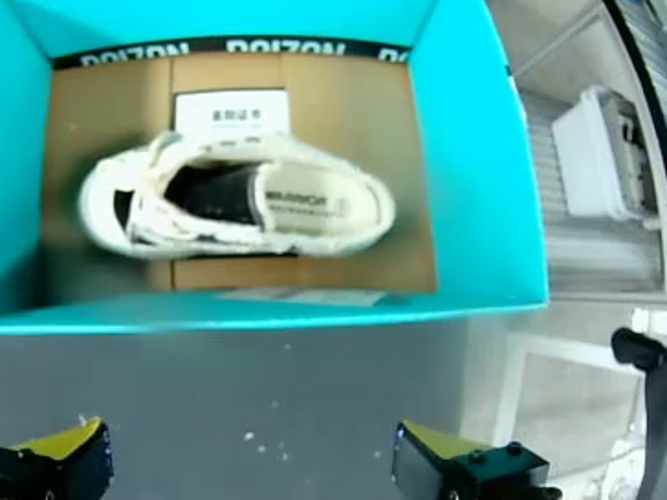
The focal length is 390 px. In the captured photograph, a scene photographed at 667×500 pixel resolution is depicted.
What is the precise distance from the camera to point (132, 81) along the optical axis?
32.8cm

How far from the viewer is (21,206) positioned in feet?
0.851

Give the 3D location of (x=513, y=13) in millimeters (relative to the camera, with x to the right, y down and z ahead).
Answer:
(328, -403, 520)

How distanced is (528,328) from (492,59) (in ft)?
1.310

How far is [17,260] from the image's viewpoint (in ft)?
0.818

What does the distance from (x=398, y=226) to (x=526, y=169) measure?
150 millimetres

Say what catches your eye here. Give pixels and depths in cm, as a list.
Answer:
- sneaker [239, 202]: 25.9 cm

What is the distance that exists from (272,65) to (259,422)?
34.9 centimetres

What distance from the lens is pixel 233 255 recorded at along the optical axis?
0.336 m

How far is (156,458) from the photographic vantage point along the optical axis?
302 millimetres

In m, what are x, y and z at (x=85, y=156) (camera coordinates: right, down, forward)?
(-0.233, -0.098, 0.311)

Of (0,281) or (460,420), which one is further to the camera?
(460,420)

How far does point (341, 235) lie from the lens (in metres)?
0.323

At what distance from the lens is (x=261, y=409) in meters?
0.329

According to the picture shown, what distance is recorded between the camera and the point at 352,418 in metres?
0.346

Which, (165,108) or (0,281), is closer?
(0,281)

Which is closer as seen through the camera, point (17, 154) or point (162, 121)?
point (17, 154)

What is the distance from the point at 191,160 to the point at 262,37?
16.6 cm
